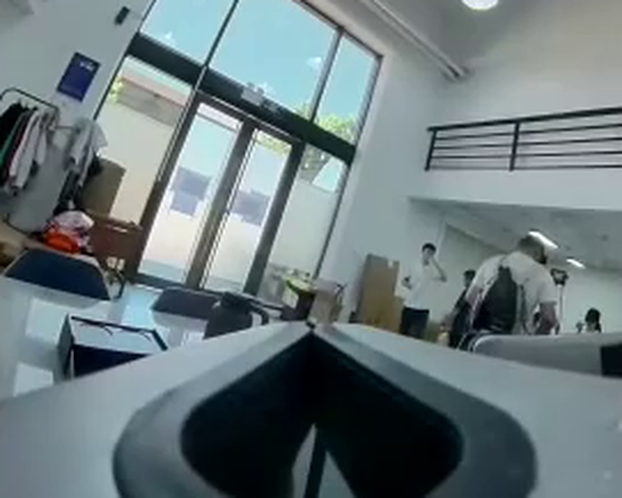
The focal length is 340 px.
Of the spot at pixel <327, 306> and the spot at pixel <8, 157>, which is a longer way from the camera? -> the spot at pixel <327, 306>
How far back from the lens is the spot at pixel <531, 203>? -> 391 cm
Looking at this photo, is the spot at pixel <593, 154> farther from the camera than the spot at pixel <423, 161>? Answer yes or no. -> no
The spot at pixel <313, 246>: more than 200 cm from the lens or not? Answer yes or no. -> yes
Estimate the distance that separates the spot at pixel <531, 203> and the spot at pixel <423, 161>. -> 190 cm
Estimate the true distance between the spot at pixel <327, 306> and the spot at pixel <593, 154>. -> 364 cm
Calculate the distance from the spot at pixel <8, 157> to the spot at pixel <106, 88>. -> 121 cm
